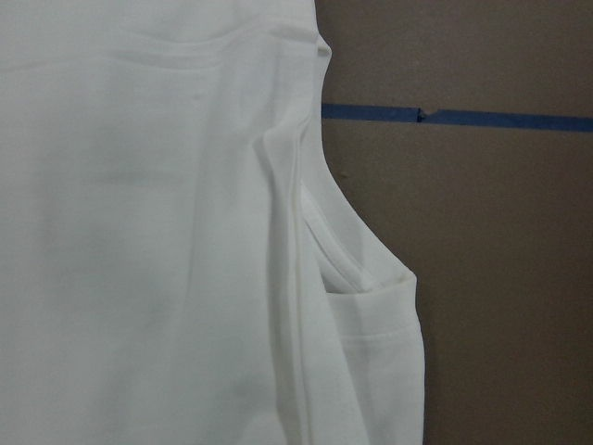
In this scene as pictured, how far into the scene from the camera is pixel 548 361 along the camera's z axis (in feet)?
0.693

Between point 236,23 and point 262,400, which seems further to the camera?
point 236,23

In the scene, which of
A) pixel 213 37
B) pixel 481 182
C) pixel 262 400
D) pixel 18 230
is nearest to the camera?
pixel 262 400

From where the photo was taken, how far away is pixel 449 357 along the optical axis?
0.688ft

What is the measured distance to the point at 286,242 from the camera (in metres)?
0.219

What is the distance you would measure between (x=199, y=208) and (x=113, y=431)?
0.110m

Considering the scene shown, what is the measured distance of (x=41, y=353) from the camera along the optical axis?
0.198 meters

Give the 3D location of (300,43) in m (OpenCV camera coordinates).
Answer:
(0.002, -0.109, 0.262)

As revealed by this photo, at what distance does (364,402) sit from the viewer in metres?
0.200

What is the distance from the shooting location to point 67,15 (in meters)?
0.262

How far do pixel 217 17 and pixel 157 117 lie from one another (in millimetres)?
79

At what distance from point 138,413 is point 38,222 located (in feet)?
0.352

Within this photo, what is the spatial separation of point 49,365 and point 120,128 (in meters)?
0.126

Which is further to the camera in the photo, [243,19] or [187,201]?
[243,19]

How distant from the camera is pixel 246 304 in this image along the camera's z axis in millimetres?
206

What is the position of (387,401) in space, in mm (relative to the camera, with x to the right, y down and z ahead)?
(42, 84, 200)

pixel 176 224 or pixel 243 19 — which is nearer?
pixel 176 224

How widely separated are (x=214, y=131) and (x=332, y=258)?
9.6 centimetres

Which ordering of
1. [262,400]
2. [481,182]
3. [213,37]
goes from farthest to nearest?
[213,37] > [481,182] > [262,400]

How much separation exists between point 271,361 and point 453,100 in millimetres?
183

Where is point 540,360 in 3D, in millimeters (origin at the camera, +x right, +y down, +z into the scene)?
(120, 69, 211)

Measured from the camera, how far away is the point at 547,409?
0.669ft

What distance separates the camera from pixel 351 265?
218mm
